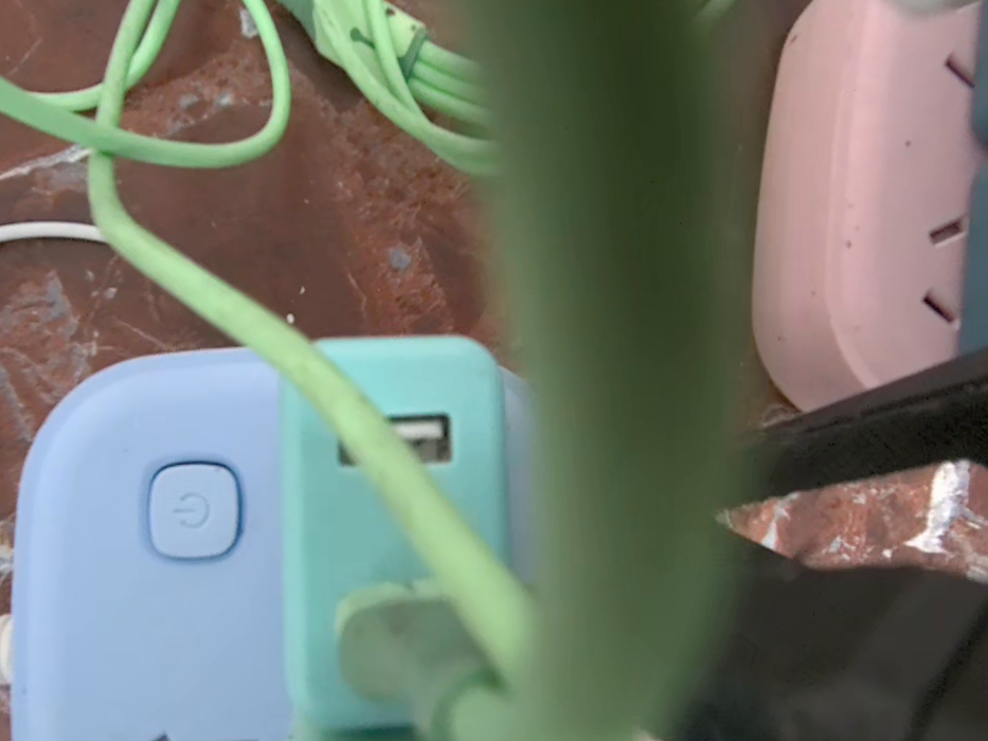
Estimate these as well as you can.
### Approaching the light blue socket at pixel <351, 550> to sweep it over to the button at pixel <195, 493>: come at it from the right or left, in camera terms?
Right.

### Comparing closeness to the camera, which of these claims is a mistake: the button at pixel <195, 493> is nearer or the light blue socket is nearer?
The button is nearer.

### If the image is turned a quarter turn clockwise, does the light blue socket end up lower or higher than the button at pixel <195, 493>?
Lower.

